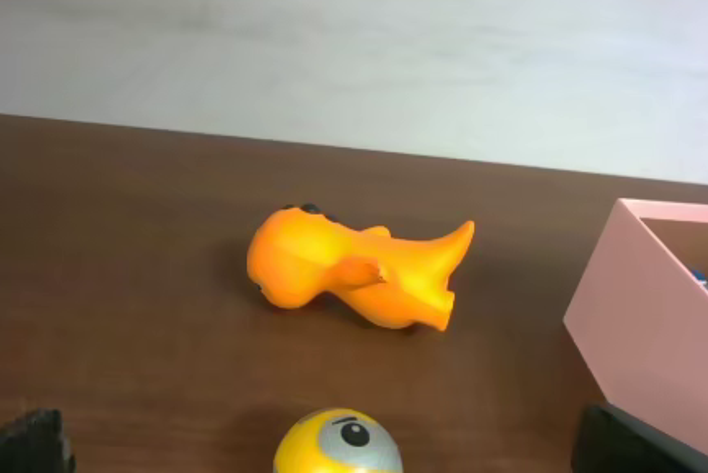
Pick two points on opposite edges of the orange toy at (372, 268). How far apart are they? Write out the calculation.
Physical span ≈ 13.0 cm
Edge pixels: (247, 255), (449, 276)
Apparent span = √((449 - 247)² + (276 - 255)²) = 203 px
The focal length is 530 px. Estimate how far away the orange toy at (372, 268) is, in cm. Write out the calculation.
Distance = focal length · physical span / apparent span = 530 · 13.0 / 203 = 33.9 cm
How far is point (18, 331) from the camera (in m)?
0.330
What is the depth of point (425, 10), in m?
0.540
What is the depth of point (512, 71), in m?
0.568
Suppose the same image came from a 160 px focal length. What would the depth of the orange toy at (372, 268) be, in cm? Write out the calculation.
Distance = focal length · physical span / apparent span = 160 · 13.0 / 203 = 10.2 cm
